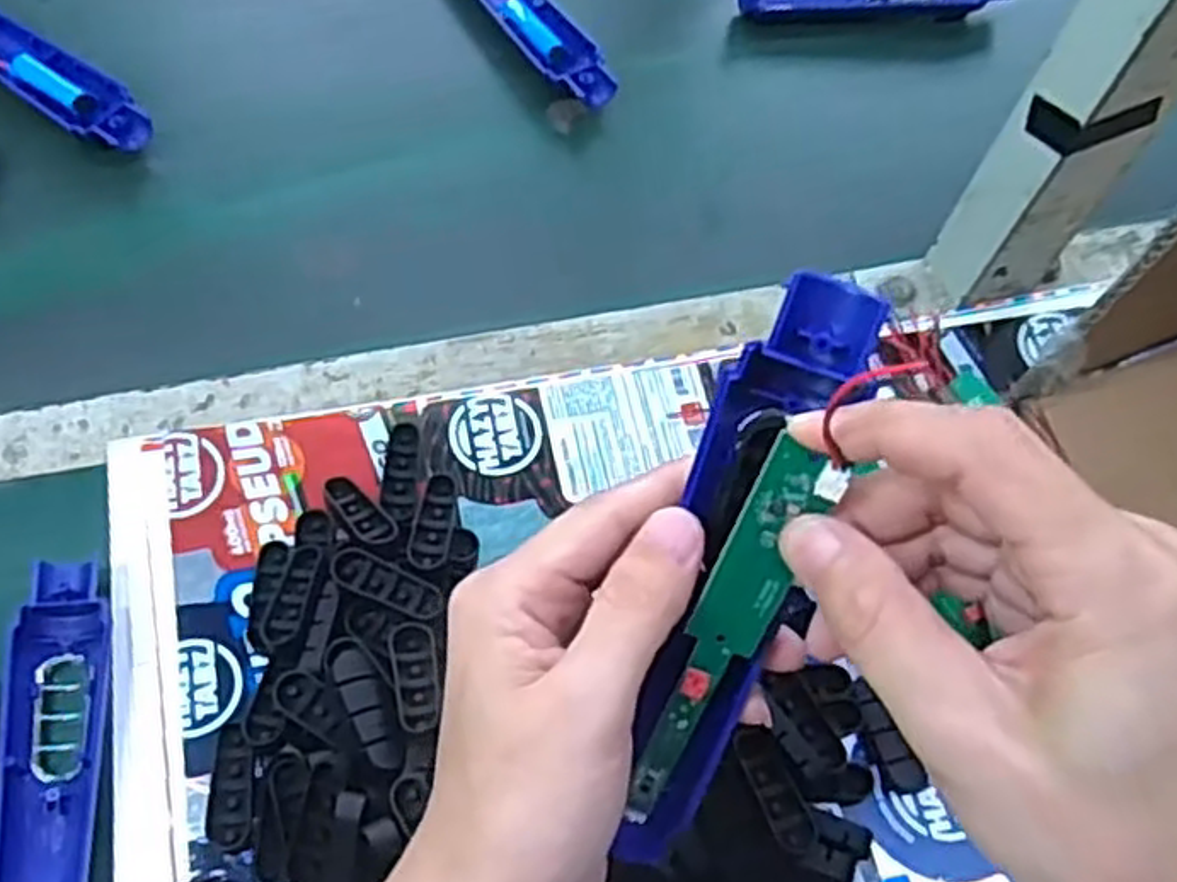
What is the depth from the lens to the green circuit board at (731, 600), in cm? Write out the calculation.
Opposite edges: (815, 451), (627, 819)
Physical size across the line of sight ≈ 11.3 cm
Size in the image = √((815 - 627)² + (819 - 451)²) = 413 px
Focal length ≈ 1060 px
Distance from the camera = focal length × physical size / size in the image = 1060 × 11.3 / 413 = 29.0 cm
